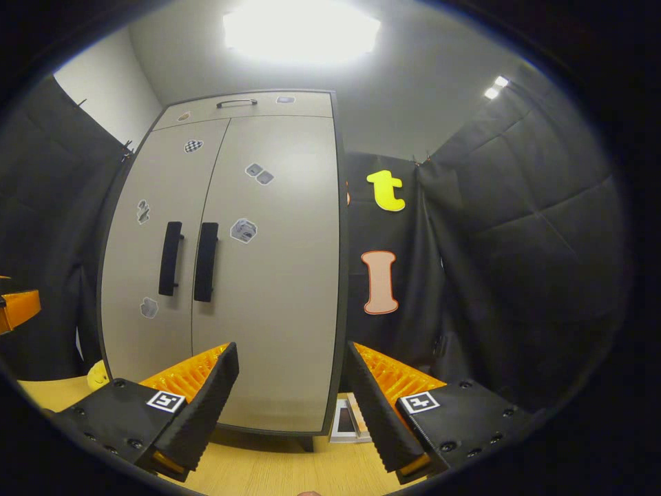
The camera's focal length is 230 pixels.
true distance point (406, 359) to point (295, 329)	0.87 m
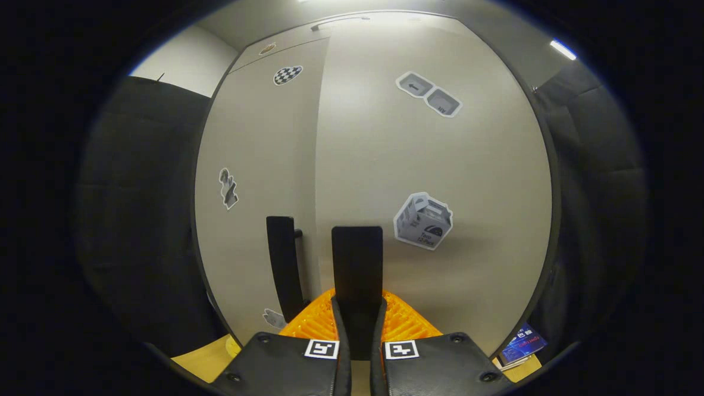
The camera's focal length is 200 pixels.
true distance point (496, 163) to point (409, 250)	0.11 m
